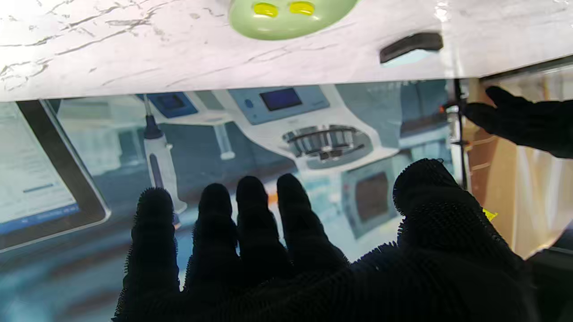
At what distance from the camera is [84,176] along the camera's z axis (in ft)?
1.667

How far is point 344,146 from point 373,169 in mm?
155

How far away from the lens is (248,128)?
69.5 centimetres

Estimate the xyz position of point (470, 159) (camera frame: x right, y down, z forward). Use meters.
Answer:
(1.000, -0.005, 1.262)

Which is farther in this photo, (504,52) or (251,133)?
(251,133)

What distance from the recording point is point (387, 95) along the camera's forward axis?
3.181 feet

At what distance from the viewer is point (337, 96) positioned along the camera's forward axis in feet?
2.821

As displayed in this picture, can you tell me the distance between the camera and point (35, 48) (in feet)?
0.698

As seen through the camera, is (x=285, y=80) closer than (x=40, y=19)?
No

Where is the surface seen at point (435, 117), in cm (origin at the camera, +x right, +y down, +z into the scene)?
(70.1, -19.3, 108.6)

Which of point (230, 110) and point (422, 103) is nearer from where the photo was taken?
point (230, 110)

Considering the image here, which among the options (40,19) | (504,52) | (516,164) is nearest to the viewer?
(40,19)

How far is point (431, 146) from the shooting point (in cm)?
105.9

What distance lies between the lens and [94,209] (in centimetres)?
50.8

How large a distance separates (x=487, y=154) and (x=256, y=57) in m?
1.563

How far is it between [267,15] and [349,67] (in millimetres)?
269

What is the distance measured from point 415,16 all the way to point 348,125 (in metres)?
0.616

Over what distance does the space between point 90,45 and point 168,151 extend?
38.2 cm

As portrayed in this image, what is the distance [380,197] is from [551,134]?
0.659 metres

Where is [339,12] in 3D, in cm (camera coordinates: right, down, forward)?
(5.2, -12.4, 20.3)

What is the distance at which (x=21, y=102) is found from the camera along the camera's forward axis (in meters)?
0.479

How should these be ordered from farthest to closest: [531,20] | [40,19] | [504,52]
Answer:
[504,52] → [531,20] → [40,19]

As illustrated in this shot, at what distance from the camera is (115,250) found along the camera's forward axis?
0.513 m
